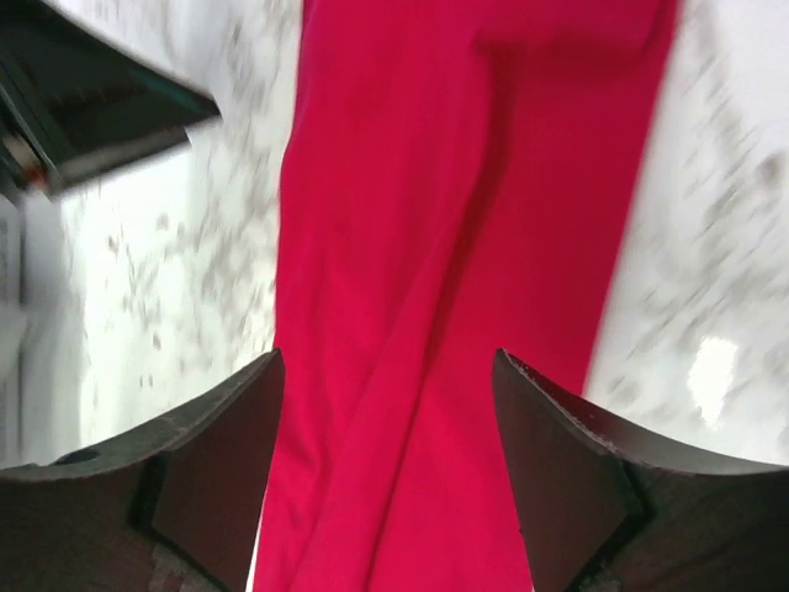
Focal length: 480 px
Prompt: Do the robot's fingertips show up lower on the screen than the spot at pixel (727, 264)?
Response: yep

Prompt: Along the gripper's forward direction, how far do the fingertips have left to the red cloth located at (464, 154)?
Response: 12.8 cm

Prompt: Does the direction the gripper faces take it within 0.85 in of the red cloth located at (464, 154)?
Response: nope

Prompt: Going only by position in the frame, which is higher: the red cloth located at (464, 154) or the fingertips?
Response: the red cloth located at (464, 154)

